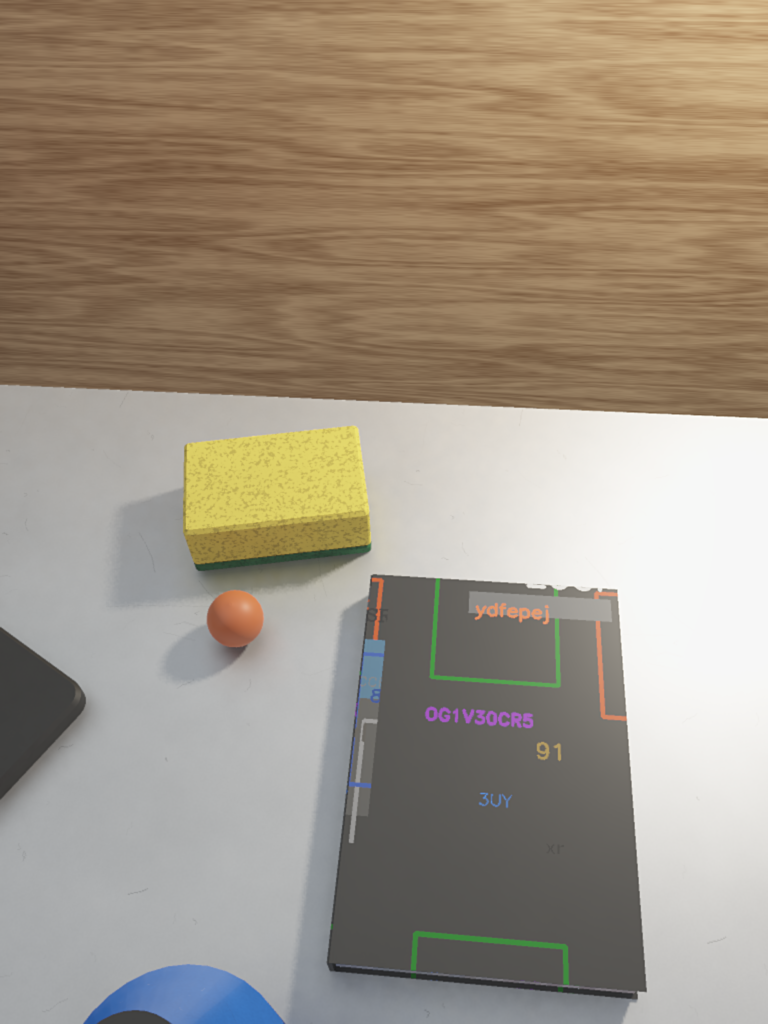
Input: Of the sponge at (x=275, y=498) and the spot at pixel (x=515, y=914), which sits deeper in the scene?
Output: Probably the sponge at (x=275, y=498).
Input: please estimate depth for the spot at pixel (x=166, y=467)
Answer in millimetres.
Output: Maybe 528 mm.
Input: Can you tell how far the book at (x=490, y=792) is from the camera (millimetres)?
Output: It's 393 mm away.
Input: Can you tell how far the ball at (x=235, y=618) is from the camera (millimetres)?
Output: 438 mm.
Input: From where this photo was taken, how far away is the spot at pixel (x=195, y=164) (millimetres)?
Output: Approximately 713 mm.
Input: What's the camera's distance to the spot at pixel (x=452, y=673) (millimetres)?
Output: 426 mm from the camera.
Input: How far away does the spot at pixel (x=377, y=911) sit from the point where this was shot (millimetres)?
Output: Approximately 366 mm.
